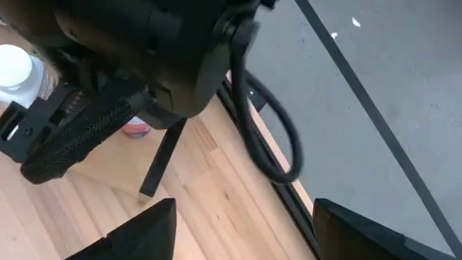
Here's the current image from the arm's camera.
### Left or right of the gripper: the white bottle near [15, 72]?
The white bottle near [15, 72]? left.

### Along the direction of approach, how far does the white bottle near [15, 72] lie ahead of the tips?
Approximately 176mm.

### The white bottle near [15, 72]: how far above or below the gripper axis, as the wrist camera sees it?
32mm up.

